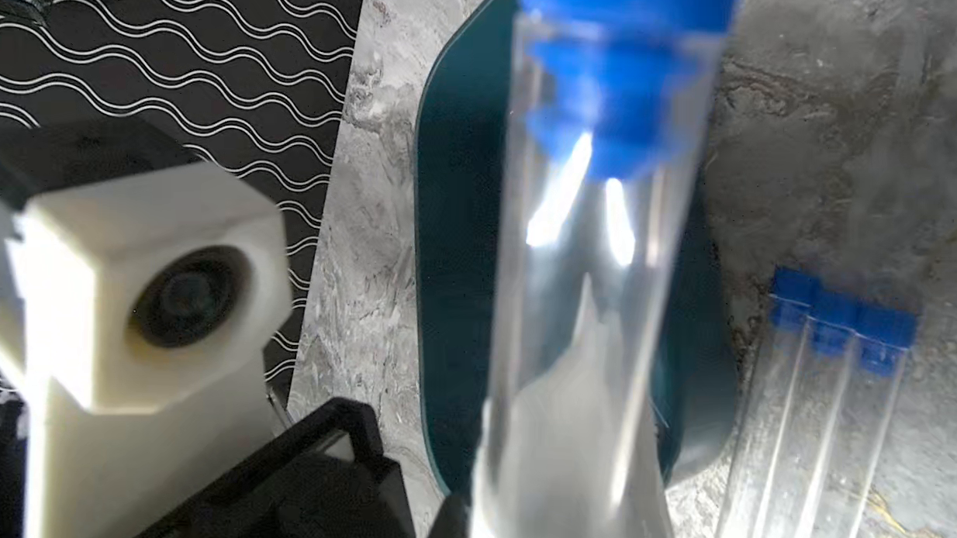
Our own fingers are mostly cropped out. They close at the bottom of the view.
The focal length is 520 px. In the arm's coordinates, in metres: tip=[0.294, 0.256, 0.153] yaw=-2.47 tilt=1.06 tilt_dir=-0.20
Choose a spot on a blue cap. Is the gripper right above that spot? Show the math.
Blue cap: at (834, 310)
Spot straight below the gripper: (830, 461)
Gap right in the image ~ 0.012 m
Gap up in the image ~ 0.048 m
Image right, in the arm's axes = (cos(yaw), sin(yaw)) = (cos(-2.47), sin(-2.47)) = (-0.783, -0.622)
Image up, in the arm's axes = (-sin(yaw), cos(yaw)) = (0.622, -0.783)
Move = gap right * image right + gap up * image up = 0.012 * (-0.783, -0.622) + 0.048 * (0.622, -0.783) = (0.020, -0.045) m
New position = tip + move = (0.294, 0.256) + (0.020, -0.045) = (0.314, 0.211) m
Distance to move = sqrt(0.020**2 + (-0.045)**2) = 0.049 m
Lined up (within 0.02 m)? 0.049 >= 0.02, so no
